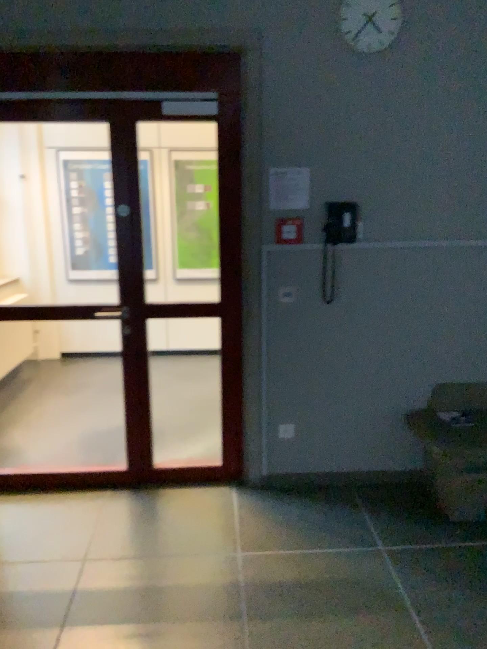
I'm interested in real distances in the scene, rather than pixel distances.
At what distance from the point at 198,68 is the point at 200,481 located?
2.28 meters

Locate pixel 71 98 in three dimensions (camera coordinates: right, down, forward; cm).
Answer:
(-87, -111, 277)

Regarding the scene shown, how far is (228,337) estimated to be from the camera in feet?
10.2

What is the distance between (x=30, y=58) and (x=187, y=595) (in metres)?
2.65

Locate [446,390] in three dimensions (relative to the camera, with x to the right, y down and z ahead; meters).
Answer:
(1.16, 0.42, 3.12)

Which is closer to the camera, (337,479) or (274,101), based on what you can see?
(274,101)

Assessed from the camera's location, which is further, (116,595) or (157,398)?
(157,398)

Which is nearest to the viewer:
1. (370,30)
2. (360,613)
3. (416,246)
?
(360,613)

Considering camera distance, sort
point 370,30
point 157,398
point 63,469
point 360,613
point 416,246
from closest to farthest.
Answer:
point 360,613 < point 370,30 < point 416,246 < point 63,469 < point 157,398

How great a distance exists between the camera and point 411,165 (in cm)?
288

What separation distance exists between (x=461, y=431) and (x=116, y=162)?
2.29m

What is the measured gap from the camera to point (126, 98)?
2.77m

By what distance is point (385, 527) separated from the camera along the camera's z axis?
9.12 ft

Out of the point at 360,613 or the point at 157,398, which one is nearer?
the point at 360,613

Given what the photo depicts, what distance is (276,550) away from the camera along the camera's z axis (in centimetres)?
261

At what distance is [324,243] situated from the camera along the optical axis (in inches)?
117

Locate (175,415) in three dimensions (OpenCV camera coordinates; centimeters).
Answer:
(-53, 77, 426)

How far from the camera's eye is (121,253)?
2.99 meters

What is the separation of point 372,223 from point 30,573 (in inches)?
94.6

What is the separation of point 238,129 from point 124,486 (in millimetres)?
2107

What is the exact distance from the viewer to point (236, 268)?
3.03m

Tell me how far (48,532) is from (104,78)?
2.31m

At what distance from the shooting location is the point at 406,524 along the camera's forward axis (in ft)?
9.18
